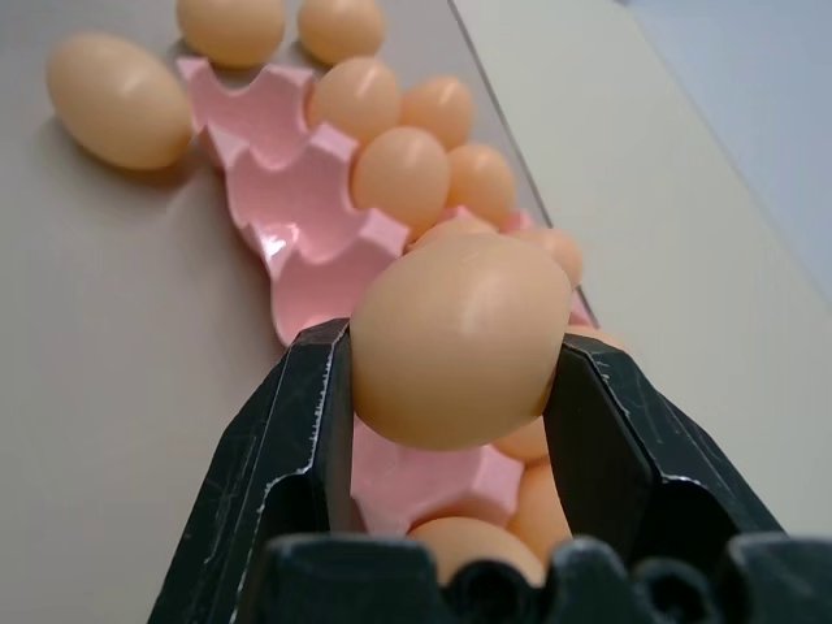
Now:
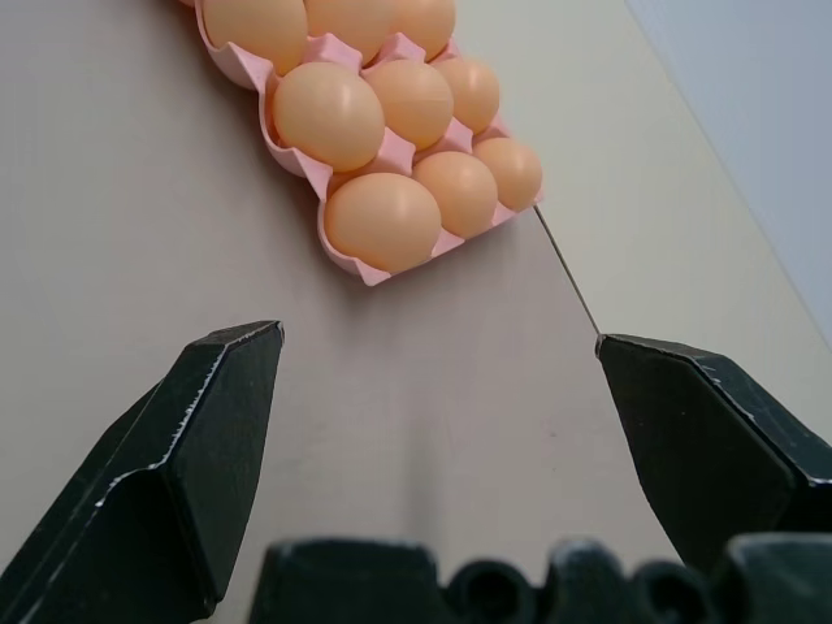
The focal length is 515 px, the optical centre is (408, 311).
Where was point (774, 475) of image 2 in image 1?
on the gripper
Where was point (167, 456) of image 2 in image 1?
on the gripper
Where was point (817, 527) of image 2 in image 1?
on the gripper
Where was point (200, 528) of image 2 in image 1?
on the gripper
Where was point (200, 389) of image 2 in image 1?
on the gripper
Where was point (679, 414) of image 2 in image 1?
on the gripper
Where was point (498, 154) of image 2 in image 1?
hidden
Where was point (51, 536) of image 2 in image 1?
on the gripper
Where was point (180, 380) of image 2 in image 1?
on the gripper
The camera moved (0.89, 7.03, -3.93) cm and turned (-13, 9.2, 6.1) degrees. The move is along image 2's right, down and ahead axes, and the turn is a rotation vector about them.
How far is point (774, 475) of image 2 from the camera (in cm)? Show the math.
Same point in image 1: it moves with the camera, so can't triangulate
Estimated depth: about 5.9 cm
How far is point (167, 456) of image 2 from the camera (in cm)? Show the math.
Same point in image 1: it moves with the camera, so can't triangulate
Estimated depth: about 5.7 cm
